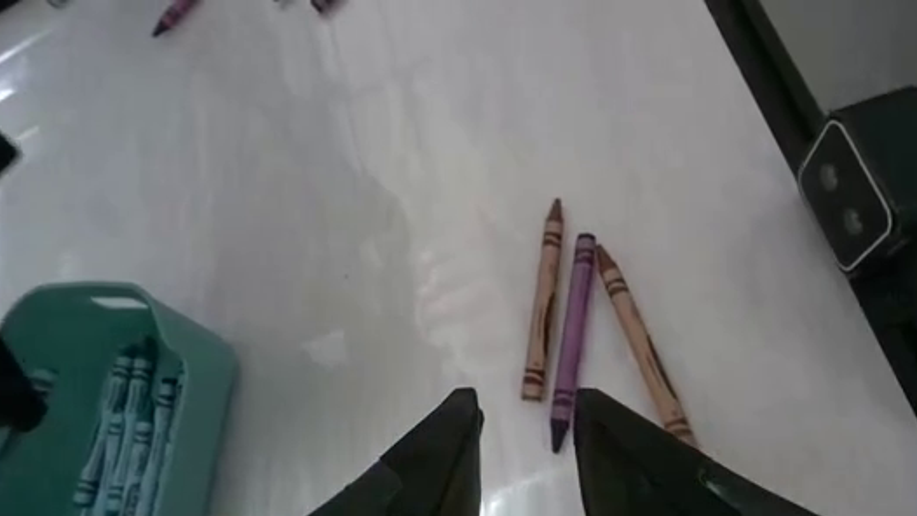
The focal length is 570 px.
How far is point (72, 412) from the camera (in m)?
0.30
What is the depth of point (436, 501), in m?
0.07
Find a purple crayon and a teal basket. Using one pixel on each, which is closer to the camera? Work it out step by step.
Purple crayon: pixel (586, 243), depth ≈ 24.7 cm
Teal basket: pixel (75, 321), depth ≈ 28.7 cm
Comparison: 24.7 < 28.7
Closer: purple crayon
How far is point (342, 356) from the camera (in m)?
0.28
